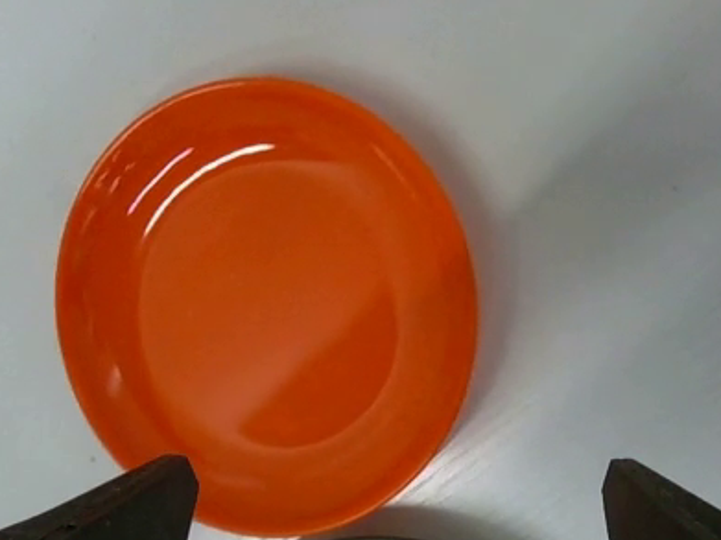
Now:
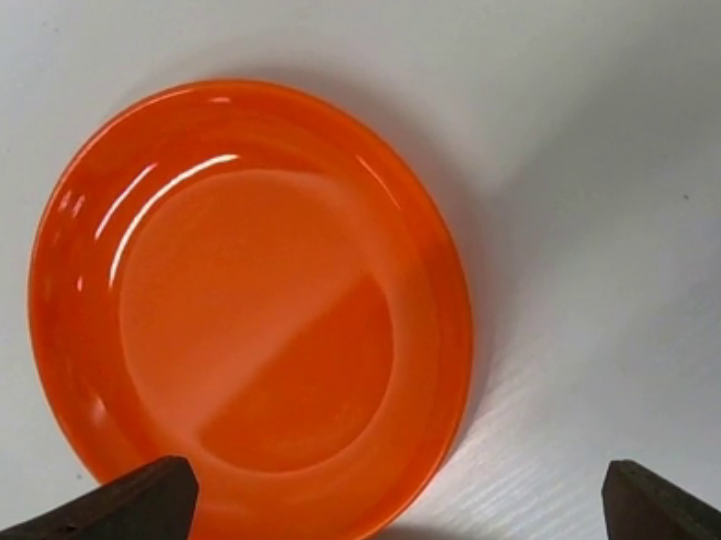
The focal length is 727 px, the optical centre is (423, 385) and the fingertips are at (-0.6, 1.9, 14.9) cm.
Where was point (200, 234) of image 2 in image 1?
[225, 218]
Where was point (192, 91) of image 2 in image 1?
[226, 86]
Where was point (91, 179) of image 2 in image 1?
[127, 162]
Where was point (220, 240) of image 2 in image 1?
[244, 224]
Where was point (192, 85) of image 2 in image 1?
[226, 81]
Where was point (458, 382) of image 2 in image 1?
[463, 364]
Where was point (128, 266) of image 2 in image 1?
[155, 244]
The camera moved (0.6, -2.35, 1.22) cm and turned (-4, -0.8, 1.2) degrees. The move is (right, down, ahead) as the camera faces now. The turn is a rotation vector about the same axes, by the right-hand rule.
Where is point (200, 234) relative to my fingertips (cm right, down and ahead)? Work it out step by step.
In image 1: (225, 218)
Lens distortion: small
Corrected for the turn = (225, 218) rotated by (4, 0.8, -1.2) degrees = (228, 169)
Shift in y = 169 - 234 = -65 px
Pixels from centre = 169 - 385 = -216 px
Depth = (focal length * move down - pixels from centre * move ahead) / shift = (727 * (-2.35) - (-216) * 1.22) / (-65) = (-1708.45 - (-263.52)) / (-65) = -1444.93 / (-65) = 22.2 cm
Right of the camera = (x - centre x) * depth / focal length = (200 - 423) * 22.2 / 727 = -6.8 cm
Down from the camera = (y - centre y) * depth / focal length = (234 - 385) * 22.2 / 727 = -4.6 cm
Offset = (right, down, depth) - fingertips = (-6.8, -4.6, 22.2) - (-0.6, 1.9, 14.9) = (-6.2, -6.5, 7.3) cm
If I closed now, would that point be between the fingertips? no
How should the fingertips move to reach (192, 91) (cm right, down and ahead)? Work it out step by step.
In image 1: (226, 86)
Lens distortion: small
Corrected for the turn = (226, 86) rotated by (4, 0.8, -1.2) degrees = (224, 30)
Shift in y = 30 - 91 = -61 px
Pixels from centre = 30 - 385 = -355 px
Depth = (focal length * move down - pixels from centre * move ahead) / shift = (727 * (-2.35) - (-355) * 1.22) / (-61) = (-1708.45 - (-433.1)) / (-61) = -1275.35 / (-61) = 20.9 cm
Right of the camera ≈ -6.8 cm
Down from the camera ≈ -8.6 cm
Offset = (right, down, depth) - fingertips = (-6.8, -8.6, 20.9) - (-0.6, 1.9, 14.9) = (-6.2, -10.5, 6.0) cm
If I closed now, would that point be between the fingertips? no
